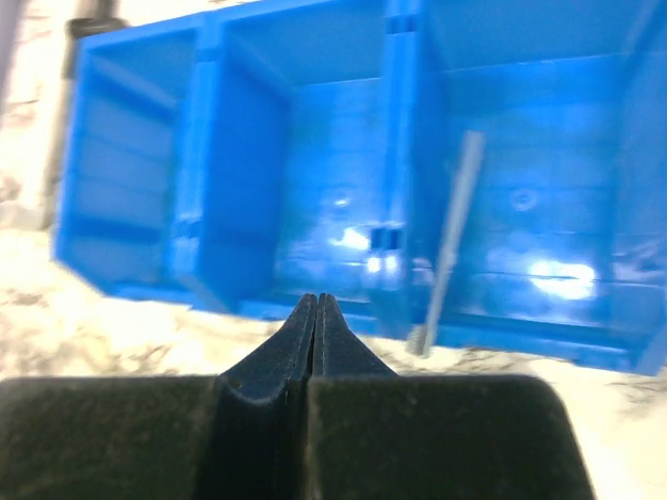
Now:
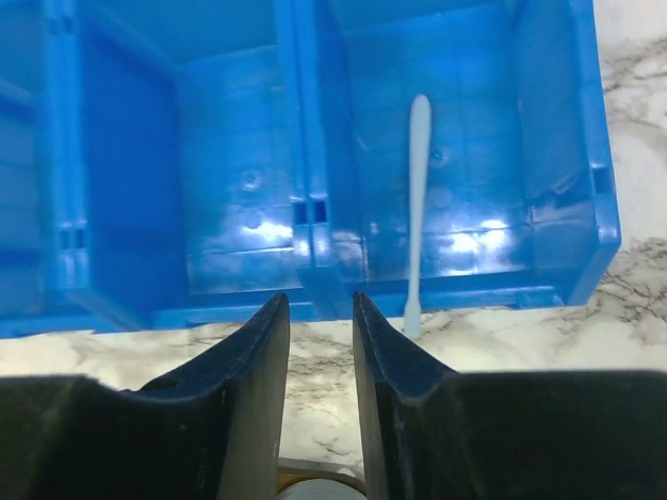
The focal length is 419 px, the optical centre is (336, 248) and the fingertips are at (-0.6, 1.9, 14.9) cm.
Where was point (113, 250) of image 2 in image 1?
[217, 243]
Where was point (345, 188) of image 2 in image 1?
[424, 219]
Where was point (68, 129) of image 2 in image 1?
[198, 139]
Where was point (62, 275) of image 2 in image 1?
[175, 257]
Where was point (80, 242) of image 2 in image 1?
[193, 232]
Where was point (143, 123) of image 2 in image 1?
[258, 136]
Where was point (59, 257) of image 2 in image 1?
[175, 241]
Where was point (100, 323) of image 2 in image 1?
[197, 301]
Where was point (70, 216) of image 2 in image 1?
[188, 209]
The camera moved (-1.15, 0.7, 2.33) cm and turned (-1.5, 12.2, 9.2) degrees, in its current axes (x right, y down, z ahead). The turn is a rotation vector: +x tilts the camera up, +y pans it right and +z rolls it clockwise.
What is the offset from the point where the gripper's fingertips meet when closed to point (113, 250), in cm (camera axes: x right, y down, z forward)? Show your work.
Same point in image 1: (217, 243)
Lens distortion: small
With the camera's turn undone = (217, 243) rotated by (1.5, -12.2, -9.2) degrees = (113, 260)
Disparity in y = 260 − 250 = 10 px
Pixels from centre = 260 − 248 = 12 px
Depth = (focal length × move down − pixels from centre × move ahead) ÷ disparity = (419 × 0.7 − 12 × 2.33) ÷ 10 = (293.3 − 27.96) ÷ 10 = 265.34 ÷ 10 = 26.5 cm
Right of the camera ≈ -14.3 cm
Down from the camera ≈ 0.1 cm
Offset = (right, down, depth) − fingertips = (-14.3, 0.1, 26.5) − (-0.6, 1.9, 14.9) = (-13.7, -1.8, 11.6) cm
Is that point where the fingertips would close? no
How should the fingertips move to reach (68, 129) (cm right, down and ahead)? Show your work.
Same point in image 1: (198, 139)
Lens distortion: small
With the camera's turn undone = (198, 139) rotated by (1.5, -12.2, -9.2) degrees = (70, 149)
Disparity in y = 149 − 129 = 20 px
Pixels from centre = 149 − 248 = -99 px
Depth = (focal length × move down − pixels from centre × move ahead) ÷ disparity = (419 × 0.7 − (-99) × 2.33) ÷ 20 = (293.3 − (-230.67)) ÷ 20 = 523.97 ÷ 20 = 26.2 cm
Right of the camera ≈ -17.0 cm
Down from the camera ≈ -7.5 cm
Offset = (right, down, depth) − fingertips = (-17.0, -7.5, 26.2) − (-0.6, 1.9, 14.9) = (-16.4, -9.4, 11.3) cm
Is that point where the fingertips would close? no
